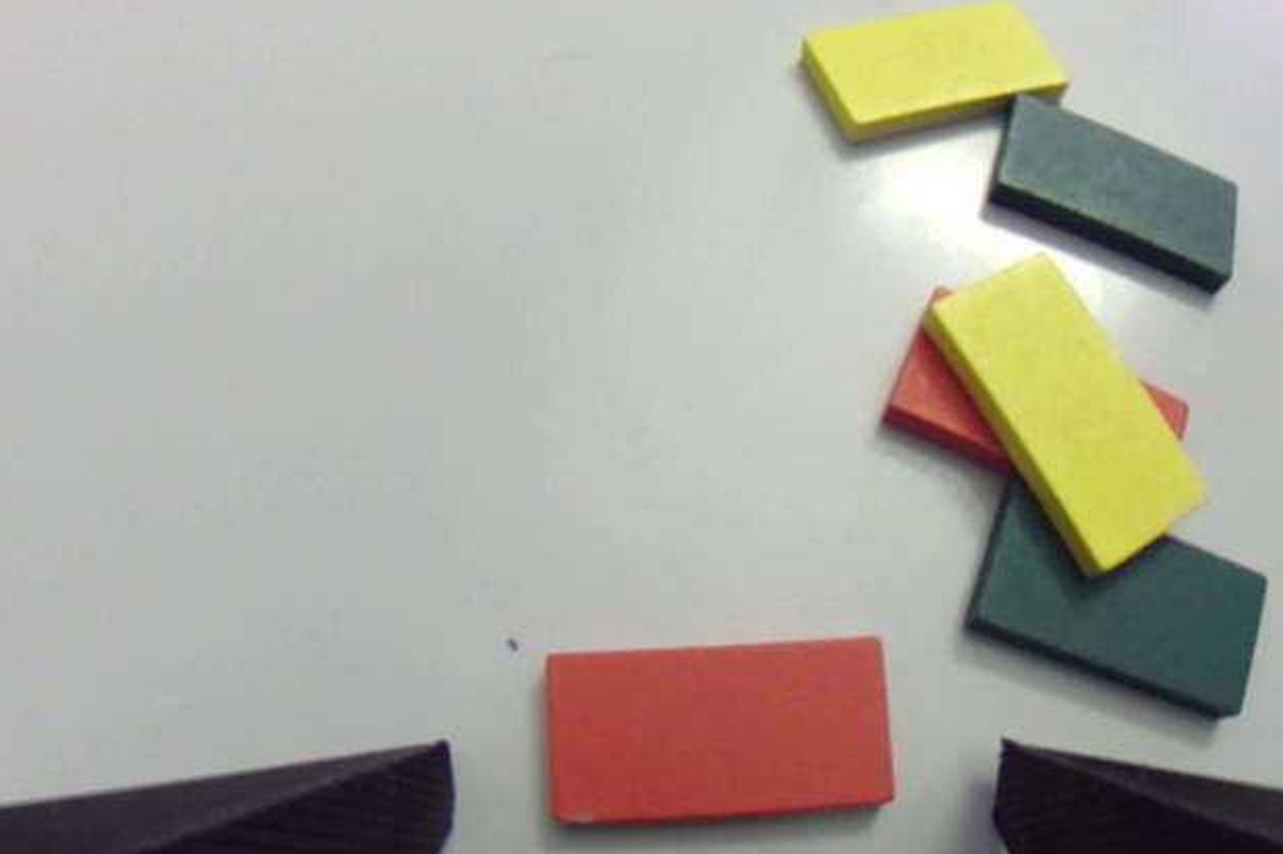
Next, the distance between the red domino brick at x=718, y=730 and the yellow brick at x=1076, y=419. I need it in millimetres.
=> 61 millimetres
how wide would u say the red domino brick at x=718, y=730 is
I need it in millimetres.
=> 21 millimetres
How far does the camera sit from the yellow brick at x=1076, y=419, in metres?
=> 0.117 metres
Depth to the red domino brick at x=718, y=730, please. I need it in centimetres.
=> 11.2 centimetres
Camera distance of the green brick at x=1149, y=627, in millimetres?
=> 117 millimetres
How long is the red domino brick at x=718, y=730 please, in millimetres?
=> 42 millimetres
